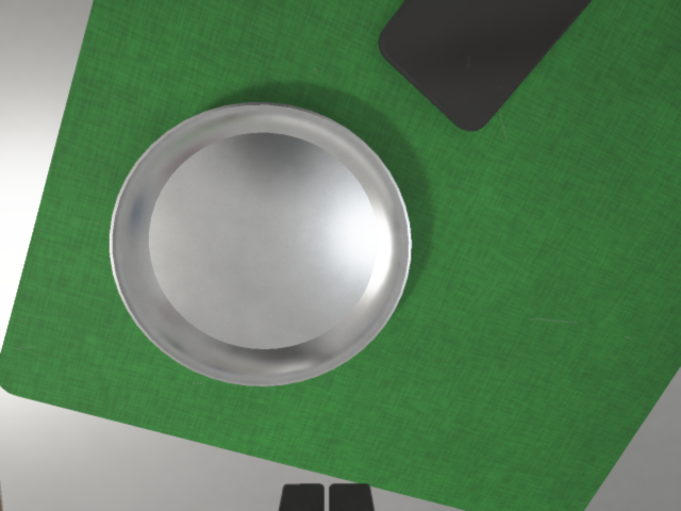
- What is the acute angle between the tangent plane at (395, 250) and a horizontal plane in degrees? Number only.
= 40
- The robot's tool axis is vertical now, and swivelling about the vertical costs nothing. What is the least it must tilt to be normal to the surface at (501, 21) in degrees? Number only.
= 0
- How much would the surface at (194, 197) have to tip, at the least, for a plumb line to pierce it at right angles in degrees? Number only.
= 0
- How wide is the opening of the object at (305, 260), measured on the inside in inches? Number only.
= 5.9
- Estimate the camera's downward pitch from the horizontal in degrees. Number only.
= 70
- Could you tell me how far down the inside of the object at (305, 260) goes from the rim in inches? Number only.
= 0.6
